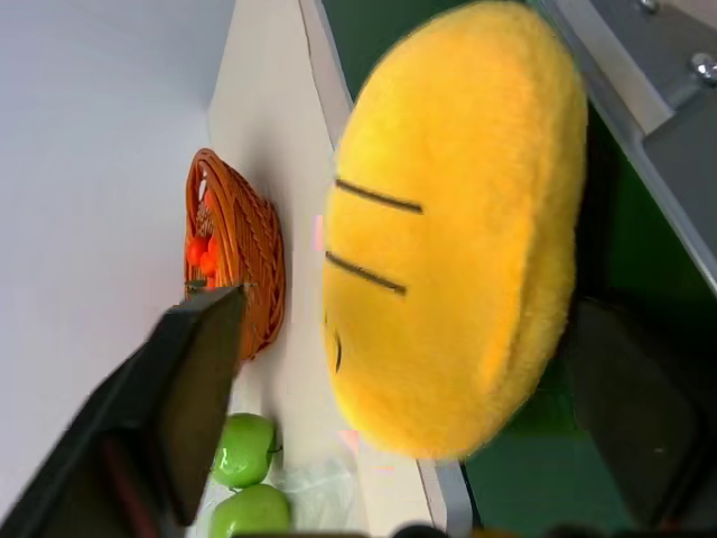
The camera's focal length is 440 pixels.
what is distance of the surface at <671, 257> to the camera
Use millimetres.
80 mm
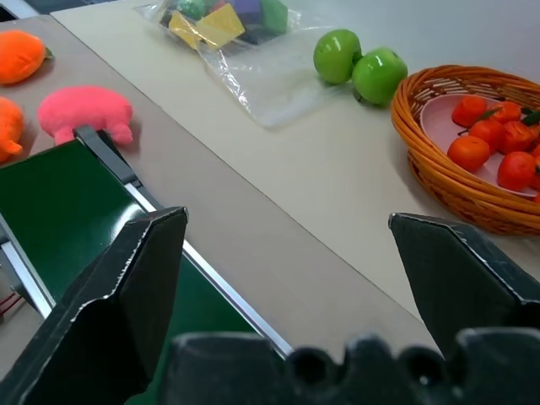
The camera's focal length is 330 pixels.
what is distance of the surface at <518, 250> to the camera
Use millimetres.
319 mm
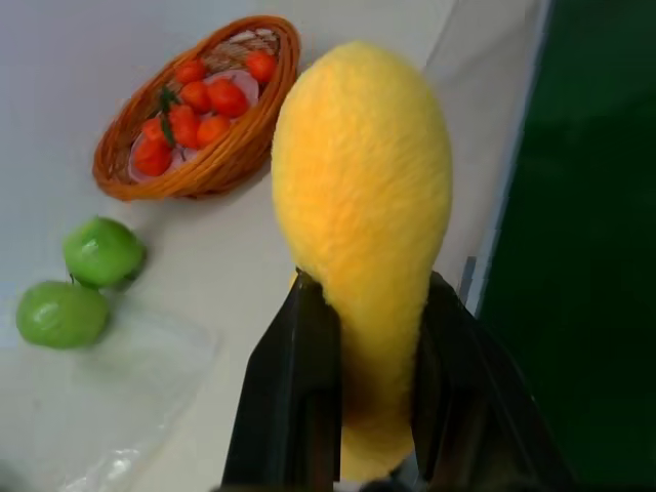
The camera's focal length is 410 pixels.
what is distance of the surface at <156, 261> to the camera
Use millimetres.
434 mm
